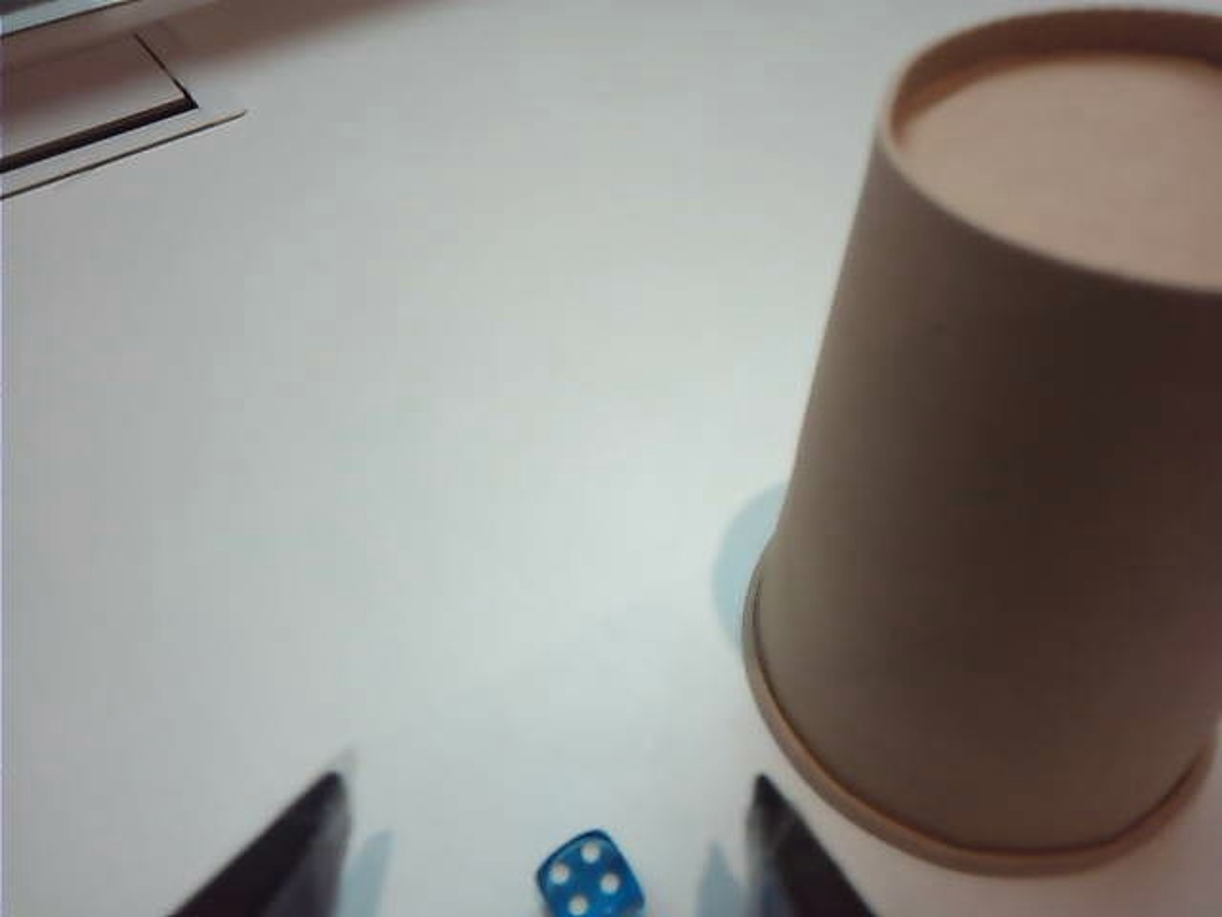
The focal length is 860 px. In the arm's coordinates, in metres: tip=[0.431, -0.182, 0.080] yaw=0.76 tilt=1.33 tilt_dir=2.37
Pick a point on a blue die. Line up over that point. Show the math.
Blue die: pixel (590, 883)
Where the gripper would land: (584, 900)
Gap right in the image: about 0.001 m
Gap up in the image: about 0.002 m
Image right, in the arm's axes = (cos(yaw), sin(yaw)) = (cos(0.76), sin(0.76)) = (0.725, 0.689)
Image up, in the arm's axes = (-sin(yaw), cos(yaw)) = (-0.689, 0.725)
Move = gap right * image right + gap up * image up = 0.001 * (0.725, 0.689) + 0.002 * (-0.689, 0.725) = (-0.001, 0.002) m
Target = tip + move = (0.431, -0.182) + (-0.001, 0.002) = (0.430, -0.180) m
Length of the move = sqrt((-0.001)^2 + 0.002^2) = 0.002 m
Lined up to begin with (within 0.02 m)? 0.002 < 0.02, so yes
